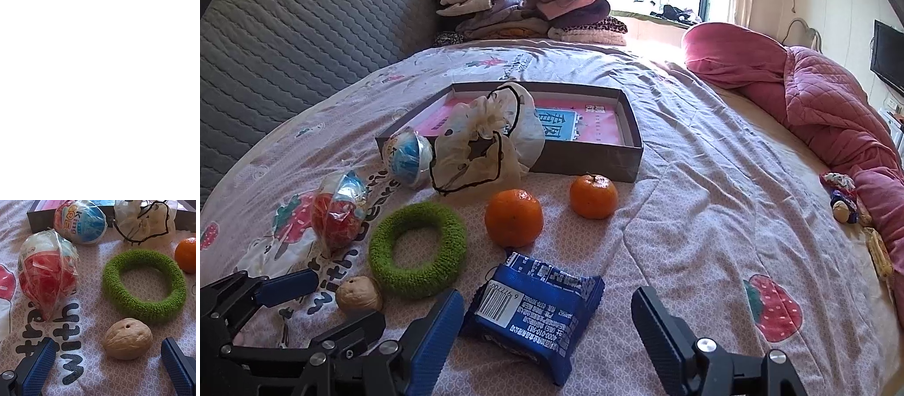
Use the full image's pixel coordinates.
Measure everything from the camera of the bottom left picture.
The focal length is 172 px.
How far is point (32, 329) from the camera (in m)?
0.129
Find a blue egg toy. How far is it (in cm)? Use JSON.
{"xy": [81, 220], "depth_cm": 16.8}
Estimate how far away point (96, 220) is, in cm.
17.0
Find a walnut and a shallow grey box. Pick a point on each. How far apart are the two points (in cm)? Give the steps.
Walnut: at (128, 338), depth ~ 10.8 cm
Shallow grey box: at (193, 218), depth ~ 23.8 cm
Offset across the image ~ 19.8 cm
Depth offset = 23.8 - 10.8 = 13.0 cm
Straight-line distance = sqrt(offset across the image**2 + depth offset**2) = sqrt(19.8**2 + 13.0**2) = 23.7 cm
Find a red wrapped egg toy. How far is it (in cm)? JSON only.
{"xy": [47, 273], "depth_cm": 11.2}
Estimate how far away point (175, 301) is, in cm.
13.4
